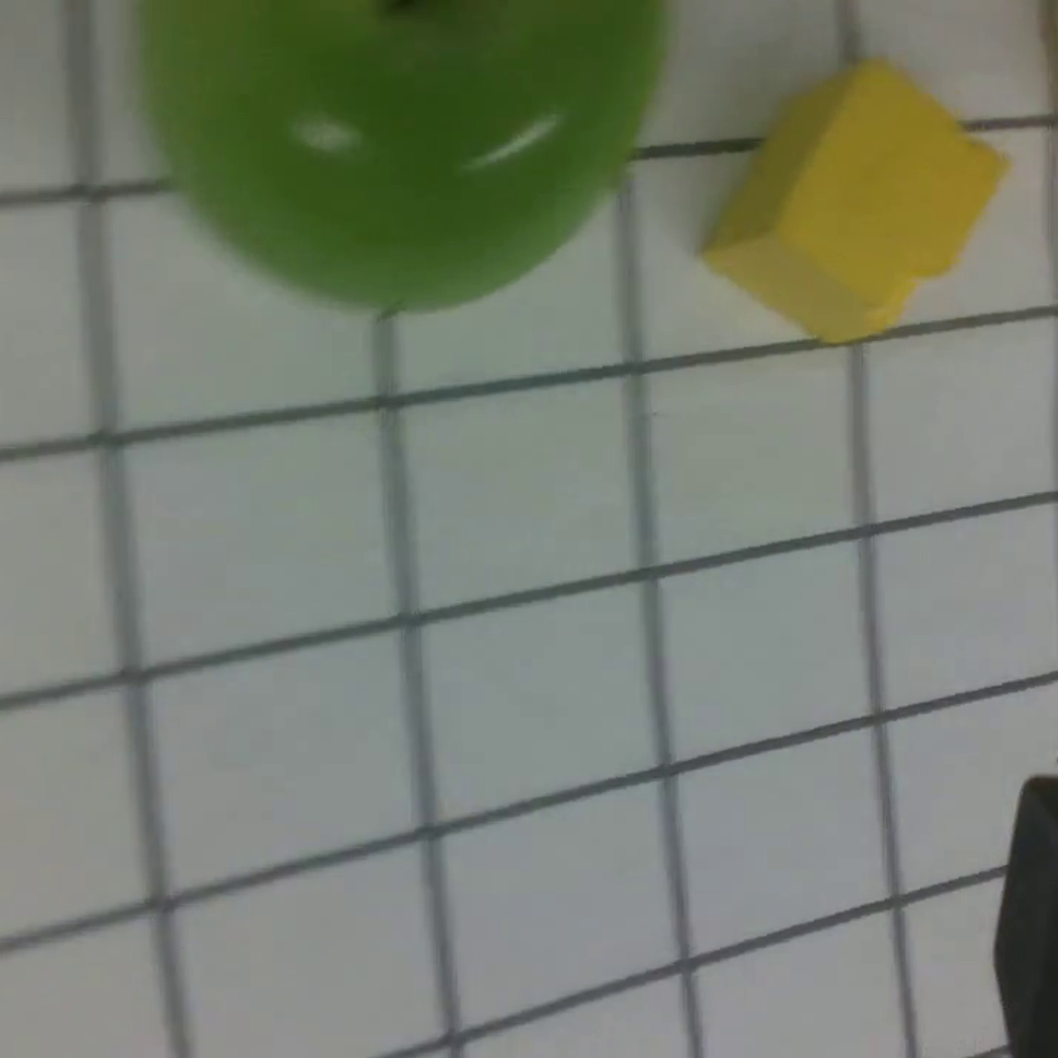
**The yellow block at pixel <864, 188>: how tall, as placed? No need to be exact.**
0.03 metres

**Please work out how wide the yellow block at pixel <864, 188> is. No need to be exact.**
0.04 metres

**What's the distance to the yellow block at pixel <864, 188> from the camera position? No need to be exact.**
0.23 metres

